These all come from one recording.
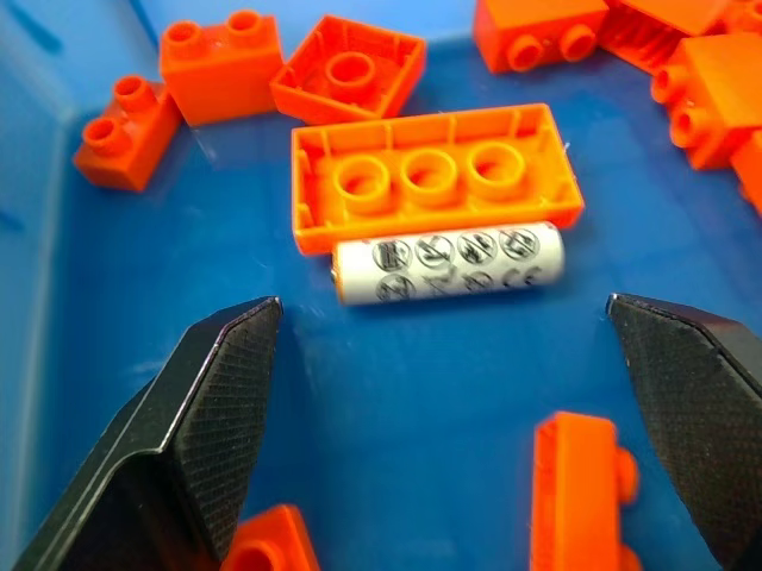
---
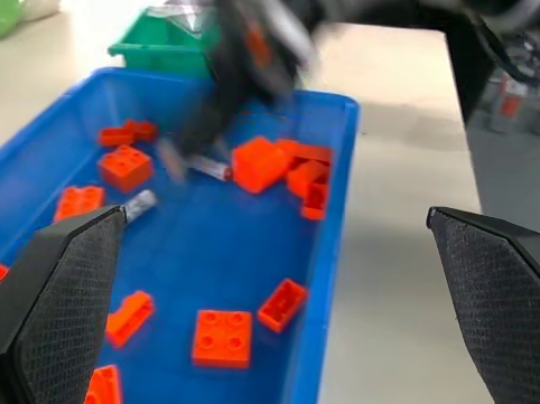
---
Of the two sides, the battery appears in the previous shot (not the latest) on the right.
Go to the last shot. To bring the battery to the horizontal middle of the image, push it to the right.
